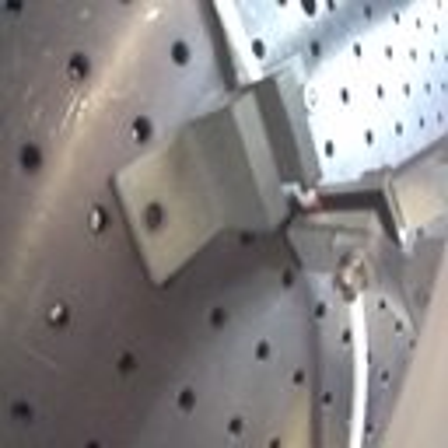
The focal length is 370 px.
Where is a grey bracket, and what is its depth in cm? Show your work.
Position in the image: (225, 169)
Edges: (128, 221), (311, 133)
Size in the image = √((311 - 128)² + (221 - 133)²) = 203 px
Physical size ≈ 5.8 cm
Distance = focal length × physical size / size in the image = 370 × 5.8 / 203 = 10.6 cm
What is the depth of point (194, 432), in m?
0.12
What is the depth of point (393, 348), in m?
0.20
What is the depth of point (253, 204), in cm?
10.4
